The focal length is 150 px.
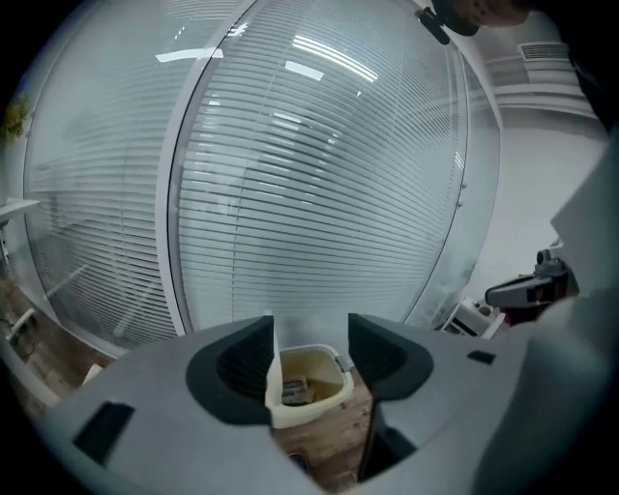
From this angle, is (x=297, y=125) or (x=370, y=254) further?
(x=370, y=254)

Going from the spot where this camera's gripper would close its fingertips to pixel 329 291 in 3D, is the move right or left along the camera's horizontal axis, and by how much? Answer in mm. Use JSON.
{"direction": "right", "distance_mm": 44}

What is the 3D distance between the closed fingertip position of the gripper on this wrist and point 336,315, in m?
0.390

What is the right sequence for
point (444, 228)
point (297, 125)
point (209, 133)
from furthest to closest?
1. point (444, 228)
2. point (297, 125)
3. point (209, 133)

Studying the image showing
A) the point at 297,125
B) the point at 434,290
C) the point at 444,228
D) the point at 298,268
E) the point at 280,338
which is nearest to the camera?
the point at 297,125

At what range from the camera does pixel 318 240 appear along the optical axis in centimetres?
33.1

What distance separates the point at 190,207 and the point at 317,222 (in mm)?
253

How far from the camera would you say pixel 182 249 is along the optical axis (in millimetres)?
227

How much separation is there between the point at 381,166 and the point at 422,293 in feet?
2.301

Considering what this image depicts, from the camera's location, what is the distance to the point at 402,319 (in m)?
0.694

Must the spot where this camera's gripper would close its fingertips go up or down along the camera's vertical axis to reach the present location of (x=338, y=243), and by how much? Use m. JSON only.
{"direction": "up", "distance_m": 0.065}

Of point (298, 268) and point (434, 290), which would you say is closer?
point (298, 268)

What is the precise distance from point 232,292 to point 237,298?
2.0cm

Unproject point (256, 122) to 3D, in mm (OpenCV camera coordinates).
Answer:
(-95, -223, 202)

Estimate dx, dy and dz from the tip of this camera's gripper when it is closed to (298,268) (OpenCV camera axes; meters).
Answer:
(-0.037, -0.006, 0.228)

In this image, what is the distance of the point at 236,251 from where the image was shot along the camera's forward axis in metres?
0.271

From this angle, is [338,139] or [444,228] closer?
[338,139]

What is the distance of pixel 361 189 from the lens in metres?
0.321

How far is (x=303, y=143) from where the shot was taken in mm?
244

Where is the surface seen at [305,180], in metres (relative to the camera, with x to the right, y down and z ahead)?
(-0.011, -0.134, 0.273)

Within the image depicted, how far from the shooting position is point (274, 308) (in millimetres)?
352

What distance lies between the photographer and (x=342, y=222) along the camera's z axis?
337 millimetres

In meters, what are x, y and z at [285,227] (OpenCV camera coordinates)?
(-0.051, -0.041, 0.293)

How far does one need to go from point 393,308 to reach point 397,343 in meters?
0.690

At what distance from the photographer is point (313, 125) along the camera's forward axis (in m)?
0.235

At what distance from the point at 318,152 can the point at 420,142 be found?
35.3cm

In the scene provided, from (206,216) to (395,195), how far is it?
0.452 meters
